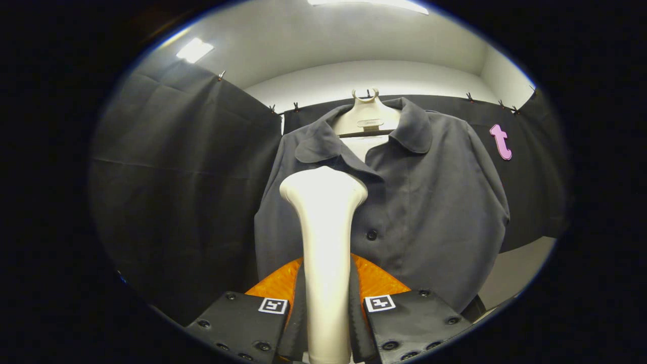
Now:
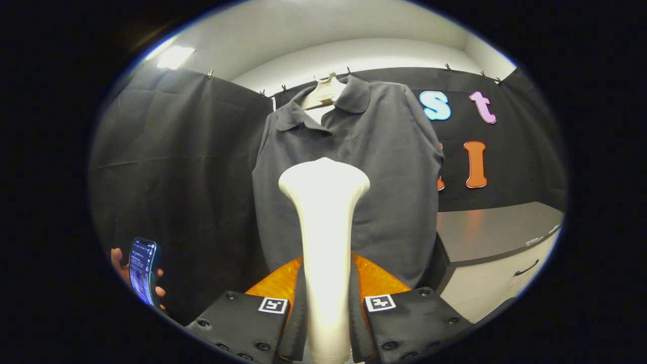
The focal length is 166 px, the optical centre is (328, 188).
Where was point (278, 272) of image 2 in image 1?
on the gripper
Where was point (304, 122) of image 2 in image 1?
[341, 155]
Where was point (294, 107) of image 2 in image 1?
[326, 130]
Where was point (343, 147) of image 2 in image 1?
[398, 202]
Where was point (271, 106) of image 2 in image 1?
[279, 126]
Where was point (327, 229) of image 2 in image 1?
moved
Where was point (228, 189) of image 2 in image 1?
[220, 215]
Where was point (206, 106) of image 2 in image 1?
[210, 112]
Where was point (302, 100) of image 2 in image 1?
[335, 122]
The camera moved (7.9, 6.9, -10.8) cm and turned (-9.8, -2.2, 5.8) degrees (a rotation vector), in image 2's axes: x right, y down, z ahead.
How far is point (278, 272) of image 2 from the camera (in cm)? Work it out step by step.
Match in image 1: it moves with the camera, so can't triangulate
Estimated depth ≈ 10.1 cm
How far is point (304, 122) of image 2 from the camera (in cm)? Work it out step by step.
Match in image 1: (341, 155)
Lens distortion: too large to triangulate
Estimated depth ≈ 35.7 cm
